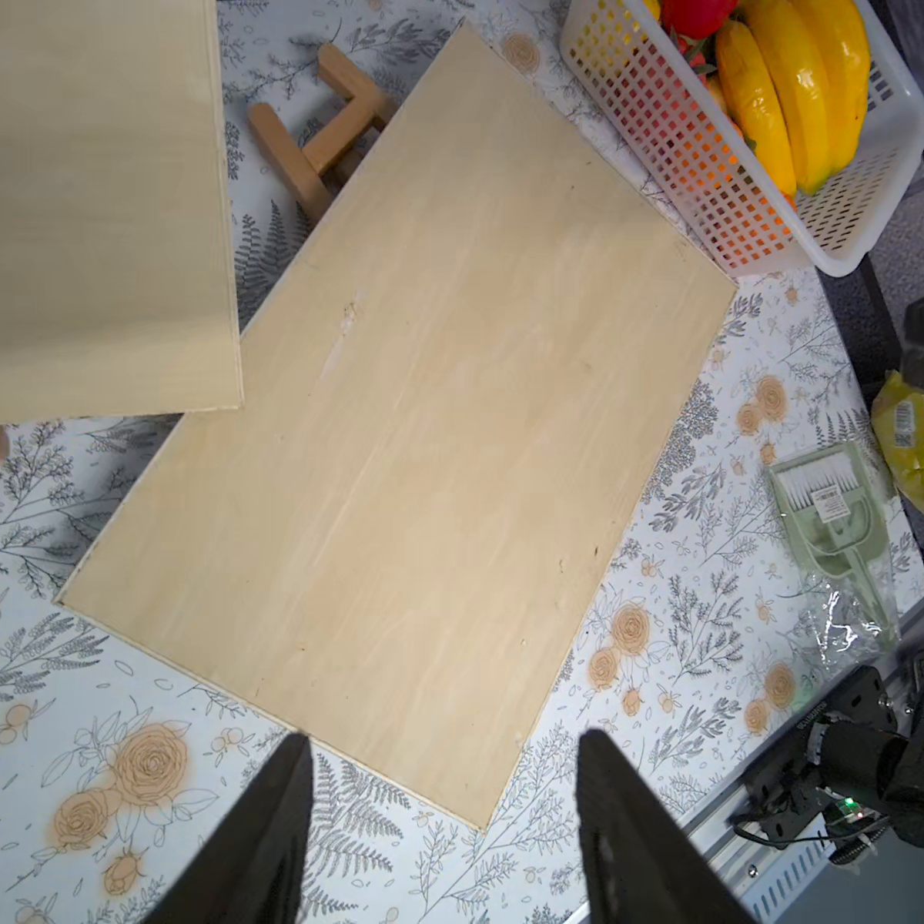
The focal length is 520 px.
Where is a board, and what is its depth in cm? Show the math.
Position in the image: (356, 544)
Opposite edges: (269, 713), (634, 189)
Apparent size = √((634 − 269)² + (713 − 189)²) = 639 px
Real size ≈ 43.6 cm
Distance = focal length × real size ÷ apparent size = 520 × 43.6 ÷ 639 = 35.5 cm
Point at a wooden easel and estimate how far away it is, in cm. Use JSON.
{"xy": [300, 165], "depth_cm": 37.7}
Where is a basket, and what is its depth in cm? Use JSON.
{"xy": [762, 236], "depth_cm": 46.2}
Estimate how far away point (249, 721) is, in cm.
33.9
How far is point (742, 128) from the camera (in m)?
0.465
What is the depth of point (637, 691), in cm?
44.2
